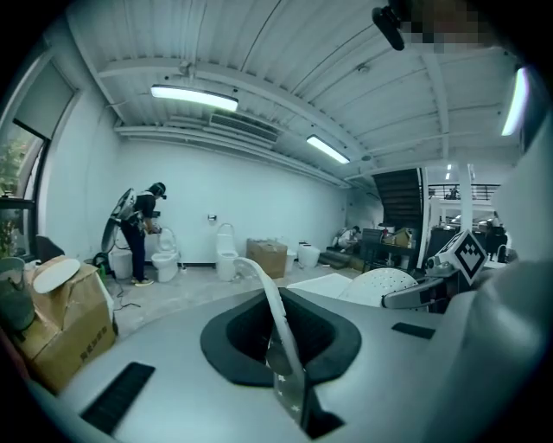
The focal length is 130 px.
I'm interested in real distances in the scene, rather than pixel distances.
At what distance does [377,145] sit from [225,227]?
146.77 inches

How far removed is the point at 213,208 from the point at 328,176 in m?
3.265

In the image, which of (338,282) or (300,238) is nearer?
(338,282)

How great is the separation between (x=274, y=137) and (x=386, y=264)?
3704 millimetres

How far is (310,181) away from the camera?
153.67 inches

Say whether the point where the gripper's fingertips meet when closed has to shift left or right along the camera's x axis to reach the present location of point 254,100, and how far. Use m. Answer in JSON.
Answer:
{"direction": "left", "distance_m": 0.337}

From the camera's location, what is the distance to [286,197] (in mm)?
3492

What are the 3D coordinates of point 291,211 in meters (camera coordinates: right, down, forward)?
(0.449, -0.295, 3.609)

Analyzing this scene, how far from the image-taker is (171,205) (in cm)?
219.4

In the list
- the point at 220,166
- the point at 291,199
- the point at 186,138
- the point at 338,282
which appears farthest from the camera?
the point at 291,199

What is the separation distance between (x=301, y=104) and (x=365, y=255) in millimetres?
3232

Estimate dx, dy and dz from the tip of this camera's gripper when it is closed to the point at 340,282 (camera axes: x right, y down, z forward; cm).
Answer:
(68.4, 59.5, 114.1)

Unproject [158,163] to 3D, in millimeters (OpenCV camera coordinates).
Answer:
(-2343, -1169, 1977)

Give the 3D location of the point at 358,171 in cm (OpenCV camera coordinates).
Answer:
(257.1, -157.0, 353.5)

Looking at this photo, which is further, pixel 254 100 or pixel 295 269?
pixel 295 269

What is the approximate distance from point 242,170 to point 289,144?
1281mm

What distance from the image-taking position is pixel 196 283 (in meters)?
1.859

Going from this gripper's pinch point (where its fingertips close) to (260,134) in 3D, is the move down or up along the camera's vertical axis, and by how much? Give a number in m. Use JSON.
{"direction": "up", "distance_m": 1.712}

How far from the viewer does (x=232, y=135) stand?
7.052 ft

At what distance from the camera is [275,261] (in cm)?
244.3

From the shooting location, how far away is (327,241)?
4.466 m

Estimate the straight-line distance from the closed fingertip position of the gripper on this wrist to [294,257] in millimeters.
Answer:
2965

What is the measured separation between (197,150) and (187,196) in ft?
3.364

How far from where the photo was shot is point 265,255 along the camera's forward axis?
2323 millimetres

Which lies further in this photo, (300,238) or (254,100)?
(300,238)

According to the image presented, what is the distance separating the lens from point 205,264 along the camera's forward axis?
257.2cm

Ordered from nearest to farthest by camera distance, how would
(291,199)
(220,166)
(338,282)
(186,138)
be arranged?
(338,282) → (186,138) → (220,166) → (291,199)
